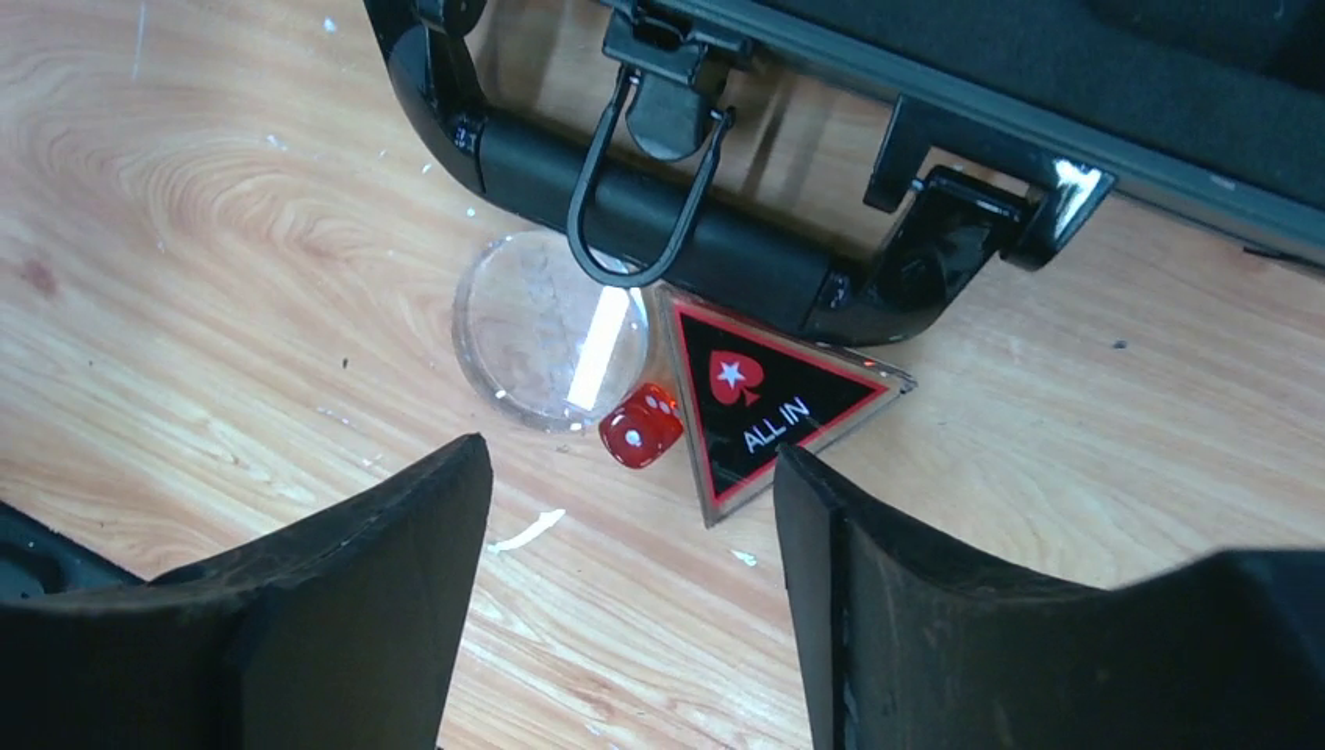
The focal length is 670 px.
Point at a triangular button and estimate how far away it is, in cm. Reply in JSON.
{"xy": [775, 391], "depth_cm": 17.2}
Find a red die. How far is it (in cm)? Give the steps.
Location: (641, 428)
Edges: (612, 453), (674, 401)
Size in pixels = √((674 − 612)² + (453 − 401)²) = 81 px
Physical size ≈ 2.3 cm
Depth = focal length × physical size ÷ size in pixels = 670 × 2.3 ÷ 81 = 19.0 cm
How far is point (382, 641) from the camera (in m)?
0.092
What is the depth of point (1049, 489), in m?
0.169
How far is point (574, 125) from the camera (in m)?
0.177
